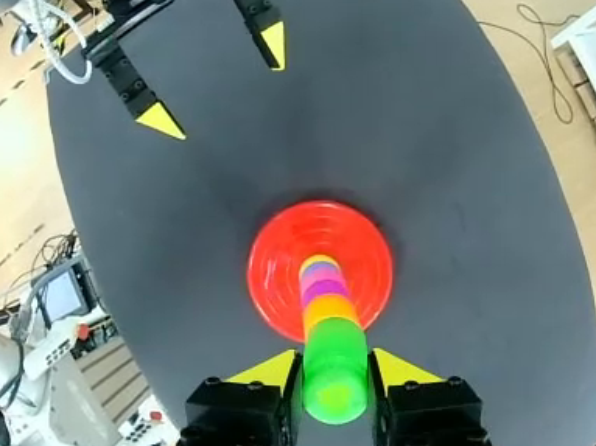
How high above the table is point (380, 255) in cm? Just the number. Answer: 2
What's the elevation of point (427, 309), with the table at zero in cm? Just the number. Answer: 0
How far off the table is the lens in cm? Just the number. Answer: 39
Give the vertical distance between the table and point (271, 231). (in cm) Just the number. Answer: 2
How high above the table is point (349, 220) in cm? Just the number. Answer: 2
